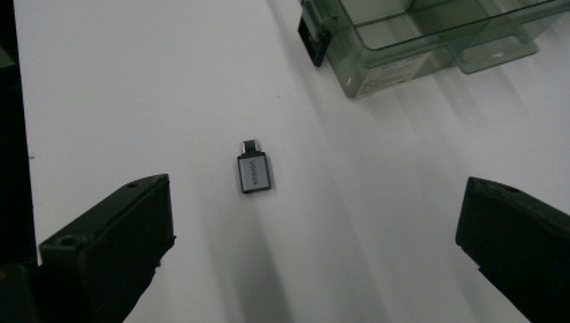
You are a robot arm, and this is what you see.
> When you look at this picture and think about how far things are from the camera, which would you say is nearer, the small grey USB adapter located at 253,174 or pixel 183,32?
The small grey USB adapter located at 253,174 is closer to the camera.
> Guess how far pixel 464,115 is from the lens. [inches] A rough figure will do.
6 in, roughly.
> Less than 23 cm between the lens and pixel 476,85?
Yep
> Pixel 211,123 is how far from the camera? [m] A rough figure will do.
Pixel 211,123 sits about 0.16 m away.
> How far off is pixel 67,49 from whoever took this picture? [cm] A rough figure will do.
I'd estimate 17 cm.
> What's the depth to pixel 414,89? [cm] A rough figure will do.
That's 17 cm.
